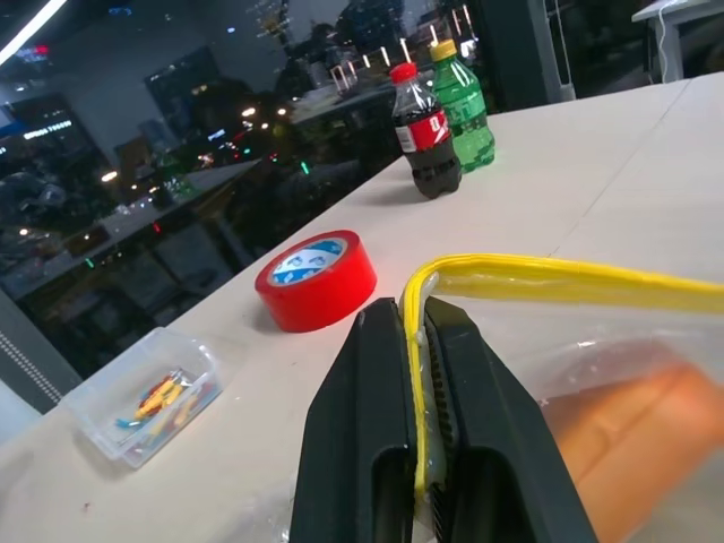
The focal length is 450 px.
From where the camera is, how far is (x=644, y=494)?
0.151m

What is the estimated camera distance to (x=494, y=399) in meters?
0.065

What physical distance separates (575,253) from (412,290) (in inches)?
10.96

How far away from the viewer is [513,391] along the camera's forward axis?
6.8 centimetres

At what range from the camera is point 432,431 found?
67mm

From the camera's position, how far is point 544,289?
10.4cm

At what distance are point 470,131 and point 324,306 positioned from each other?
0.910 ft

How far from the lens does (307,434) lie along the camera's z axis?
0.210 feet

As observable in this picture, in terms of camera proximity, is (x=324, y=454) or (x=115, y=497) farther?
(x=115, y=497)

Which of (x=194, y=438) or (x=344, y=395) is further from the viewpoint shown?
(x=194, y=438)

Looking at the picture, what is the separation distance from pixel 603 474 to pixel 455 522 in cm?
11.6

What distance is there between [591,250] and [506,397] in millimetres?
293

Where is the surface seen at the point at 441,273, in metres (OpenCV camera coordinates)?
(0.016, -0.001, 0.096)

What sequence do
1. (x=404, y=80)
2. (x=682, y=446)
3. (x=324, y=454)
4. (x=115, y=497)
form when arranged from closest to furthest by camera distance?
(x=324, y=454) < (x=682, y=446) < (x=115, y=497) < (x=404, y=80)

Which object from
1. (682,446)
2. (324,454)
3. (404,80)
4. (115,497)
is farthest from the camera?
(404,80)

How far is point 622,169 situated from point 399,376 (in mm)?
425

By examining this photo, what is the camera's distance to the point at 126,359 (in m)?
0.411

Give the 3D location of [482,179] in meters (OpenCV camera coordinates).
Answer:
(0.133, -0.114, 0.505)

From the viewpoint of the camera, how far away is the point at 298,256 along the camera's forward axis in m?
0.437

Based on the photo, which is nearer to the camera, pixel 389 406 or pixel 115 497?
pixel 389 406

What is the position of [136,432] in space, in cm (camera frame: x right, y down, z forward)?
(-17.2, 11.5, 33.6)

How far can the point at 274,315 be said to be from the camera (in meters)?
0.410

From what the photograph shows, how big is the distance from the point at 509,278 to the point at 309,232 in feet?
1.778
